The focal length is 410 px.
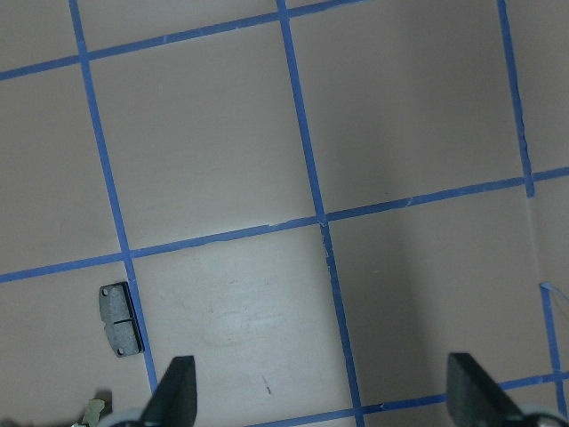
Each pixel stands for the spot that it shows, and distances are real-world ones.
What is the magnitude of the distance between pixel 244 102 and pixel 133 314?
286 mm

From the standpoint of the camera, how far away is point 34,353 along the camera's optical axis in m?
0.51

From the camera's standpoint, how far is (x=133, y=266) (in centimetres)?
49.8

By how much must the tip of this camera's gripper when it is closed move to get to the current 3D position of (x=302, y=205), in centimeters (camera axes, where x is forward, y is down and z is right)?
(32.6, -6.7, 0.5)

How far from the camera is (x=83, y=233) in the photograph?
1.632 feet

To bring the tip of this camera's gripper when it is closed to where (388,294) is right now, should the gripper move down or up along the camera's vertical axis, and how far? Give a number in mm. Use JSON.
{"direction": "down", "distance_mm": 38}

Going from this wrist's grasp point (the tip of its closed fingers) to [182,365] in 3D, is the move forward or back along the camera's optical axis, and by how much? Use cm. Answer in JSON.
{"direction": "back", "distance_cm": 2.4}

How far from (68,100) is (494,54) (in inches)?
19.62

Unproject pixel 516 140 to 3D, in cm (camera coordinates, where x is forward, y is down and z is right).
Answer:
(47.3, -8.3, 26.2)

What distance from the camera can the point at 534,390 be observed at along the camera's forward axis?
0.49 m

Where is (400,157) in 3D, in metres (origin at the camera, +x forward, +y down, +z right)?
(0.479, -0.065, 0.131)

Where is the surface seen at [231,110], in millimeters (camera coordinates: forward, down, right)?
(482, -120, -67)

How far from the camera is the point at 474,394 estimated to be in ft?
0.41

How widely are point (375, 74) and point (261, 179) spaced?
179 mm

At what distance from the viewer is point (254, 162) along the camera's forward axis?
0.48 meters

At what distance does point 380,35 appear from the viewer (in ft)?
1.54

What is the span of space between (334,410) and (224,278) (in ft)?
0.69

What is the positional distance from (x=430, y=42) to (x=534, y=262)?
28.4cm

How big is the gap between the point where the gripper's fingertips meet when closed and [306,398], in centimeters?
38.1

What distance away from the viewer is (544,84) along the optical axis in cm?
46.8

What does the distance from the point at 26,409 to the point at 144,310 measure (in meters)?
0.20

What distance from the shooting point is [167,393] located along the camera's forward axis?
4.67 inches
